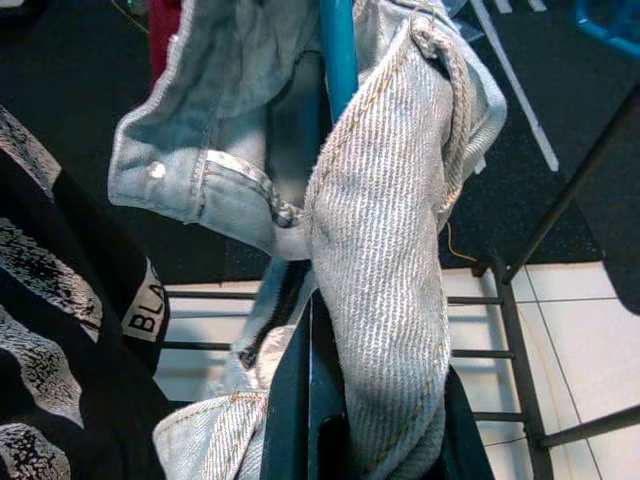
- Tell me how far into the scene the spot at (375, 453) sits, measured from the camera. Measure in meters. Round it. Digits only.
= 0.06
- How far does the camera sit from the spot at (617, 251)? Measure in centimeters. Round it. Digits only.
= 94
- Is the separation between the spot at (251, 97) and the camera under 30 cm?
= yes
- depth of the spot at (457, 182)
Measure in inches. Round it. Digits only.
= 4
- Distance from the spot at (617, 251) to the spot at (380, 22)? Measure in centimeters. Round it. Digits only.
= 108
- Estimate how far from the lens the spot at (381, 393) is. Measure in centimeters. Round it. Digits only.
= 6
